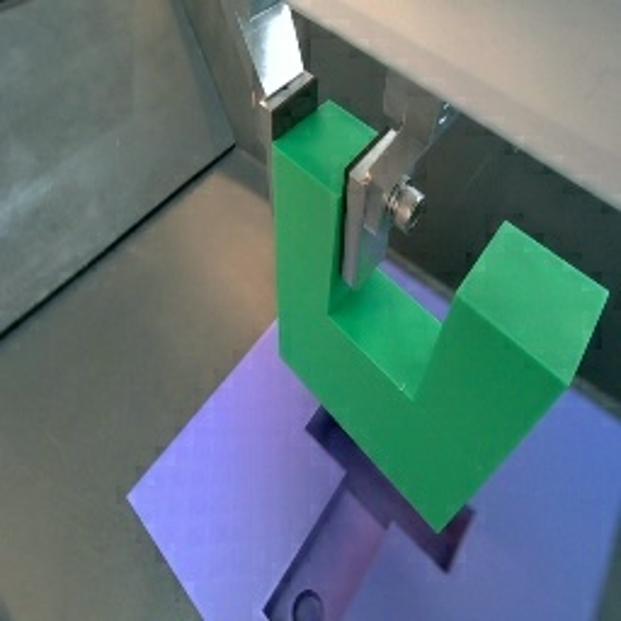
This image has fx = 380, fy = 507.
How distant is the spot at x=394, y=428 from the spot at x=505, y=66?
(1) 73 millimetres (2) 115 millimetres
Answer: 2
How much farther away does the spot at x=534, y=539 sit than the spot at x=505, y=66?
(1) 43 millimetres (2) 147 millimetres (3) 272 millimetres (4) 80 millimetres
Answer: 2
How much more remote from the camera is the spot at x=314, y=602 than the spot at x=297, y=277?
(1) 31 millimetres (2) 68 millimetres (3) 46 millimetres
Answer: 2
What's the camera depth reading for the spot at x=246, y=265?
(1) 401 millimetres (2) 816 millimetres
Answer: 1
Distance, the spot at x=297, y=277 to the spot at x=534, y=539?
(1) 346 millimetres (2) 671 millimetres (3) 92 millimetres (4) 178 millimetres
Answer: 4
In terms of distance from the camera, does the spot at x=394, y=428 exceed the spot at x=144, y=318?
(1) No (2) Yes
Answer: 1
